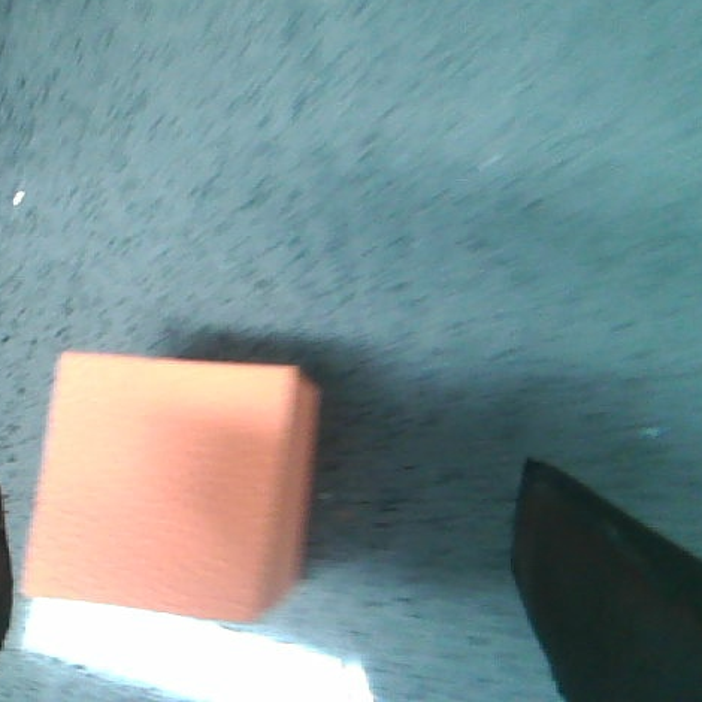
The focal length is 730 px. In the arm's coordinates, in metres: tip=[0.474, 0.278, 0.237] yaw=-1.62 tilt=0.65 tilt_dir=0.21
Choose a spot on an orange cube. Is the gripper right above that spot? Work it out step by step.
Orange cube: at (171, 508)
Spot straight below the gripper: (334, 526)
Error right in the image ~ -0.032 m
Error up in the image ~ 0.004 m
Image right, in the arm's axes = (cos(yaw), sin(yaw)) = (cos(-1.62), sin(-1.62)) = (-0.049, -0.999)
Image up, in the arm's axes = (-sin(yaw), cos(yaw)) = (0.999, -0.049)
Move = error right * image right + error up * image up = -0.032 * (-0.049, -0.999) + 0.004 * (0.999, -0.049) = (0.006, 0.032) m
New position = tip + move = (0.474, 0.278) + (0.006, 0.032) = (0.480, 0.310) m
Length of the move = sqrt(0.006**2 + 0.032**2) = 0.033 m
Lined up (within 0.02 m)? 0.033 >= 0.02, so no
